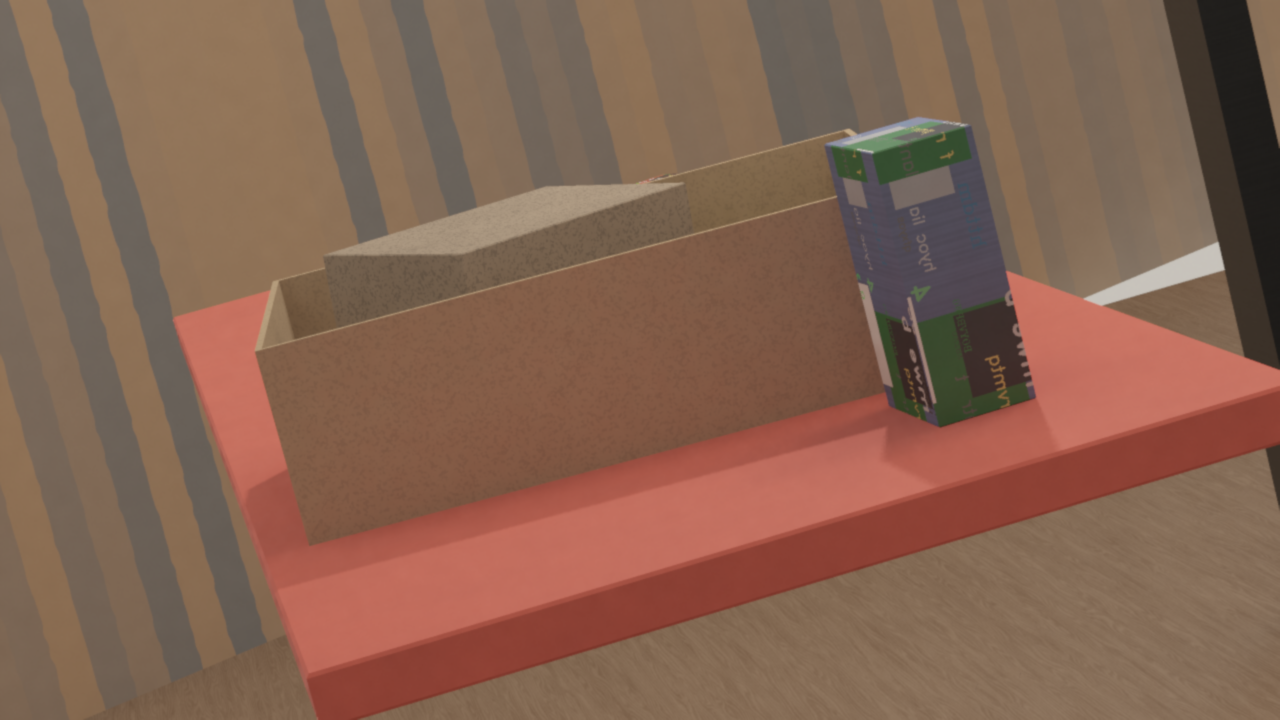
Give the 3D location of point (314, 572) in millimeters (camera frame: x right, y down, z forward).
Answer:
(-184, 120, 1910)

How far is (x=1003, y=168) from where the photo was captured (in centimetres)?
672.5

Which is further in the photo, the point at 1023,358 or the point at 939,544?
the point at 1023,358

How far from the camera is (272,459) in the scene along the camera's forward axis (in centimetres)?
229.6

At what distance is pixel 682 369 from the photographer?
198.3 centimetres

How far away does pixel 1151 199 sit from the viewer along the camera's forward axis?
6.966 meters

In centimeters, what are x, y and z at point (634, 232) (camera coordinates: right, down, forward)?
(-0.3, -8.0, 211.0)

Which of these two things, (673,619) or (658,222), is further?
(658,222)

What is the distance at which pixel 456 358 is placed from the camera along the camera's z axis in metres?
1.973

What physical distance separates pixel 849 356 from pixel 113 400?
12.151 feet

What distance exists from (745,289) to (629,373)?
0.084 meters

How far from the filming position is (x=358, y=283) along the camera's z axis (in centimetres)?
208.3

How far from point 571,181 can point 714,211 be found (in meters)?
3.846

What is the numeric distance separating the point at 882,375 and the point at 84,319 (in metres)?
3.734

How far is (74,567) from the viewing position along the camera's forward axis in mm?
5513

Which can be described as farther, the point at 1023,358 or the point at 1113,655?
the point at 1113,655

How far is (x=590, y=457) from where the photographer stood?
198.8cm
